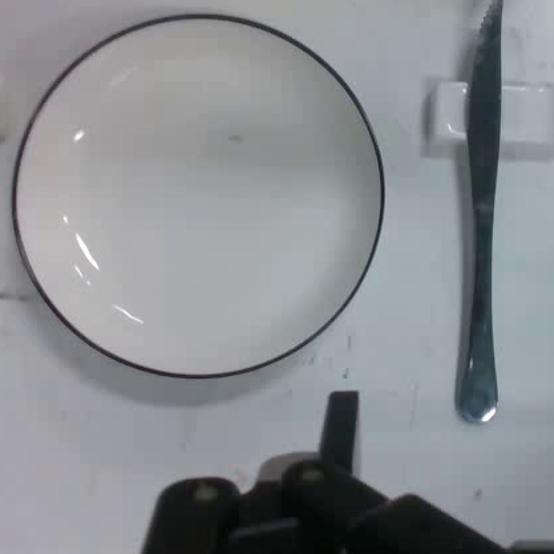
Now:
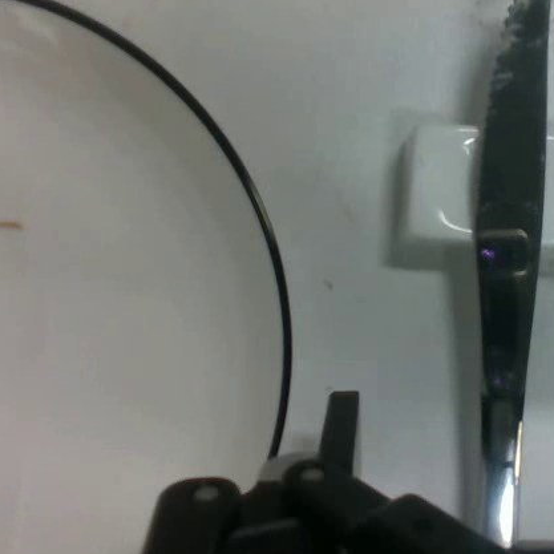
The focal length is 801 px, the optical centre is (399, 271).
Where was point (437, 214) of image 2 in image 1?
[448, 127]
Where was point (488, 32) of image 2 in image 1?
[470, 34]
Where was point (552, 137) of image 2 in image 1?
[504, 87]
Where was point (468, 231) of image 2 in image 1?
[464, 135]
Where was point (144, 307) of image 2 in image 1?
[303, 177]
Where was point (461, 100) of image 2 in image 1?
[458, 69]
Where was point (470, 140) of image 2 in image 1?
[464, 89]
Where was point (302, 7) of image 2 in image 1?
[374, 24]
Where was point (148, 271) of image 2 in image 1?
[305, 159]
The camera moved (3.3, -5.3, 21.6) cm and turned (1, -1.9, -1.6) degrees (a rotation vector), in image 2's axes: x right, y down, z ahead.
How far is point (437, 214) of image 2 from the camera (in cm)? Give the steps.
Match in image 1: (448, 127)
Lens distortion: small
With the camera's turn undone = (448, 127) rotated by (-1, 1.9, 1.6) degrees = (478, 143)
Disparity in y = 143 - 214 = -71 px
Pixels from centre = 143 - 271 = -128 px
Depth = (focal length · move down - pixels from centre · move ahead) / disparity = (801 · (-5.3) - (-128) · 21.6) / (-71) = (-4245.3 - (-2764.8)) / (-71) = -1480.5 / (-71) = 20.9 cm
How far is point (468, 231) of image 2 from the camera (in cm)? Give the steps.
Match in image 1: (464, 135)
Lens distortion: small
With the camera's turn undone = (464, 135) rotated by (-1, 1.9, 1.6) degrees = (494, 151)
Disparity in y = 151 - 231 = -80 px
Pixels from centre = 151 - 271 = -120 px
Depth = (focal length · move down - pixels from centre · move ahead) / disparity = (801 · (-5.3) - (-120) · 21.6) / (-80) = (-4245.3 - (-2592)) / (-80) = -1653.3 / (-80) = 20.7 cm
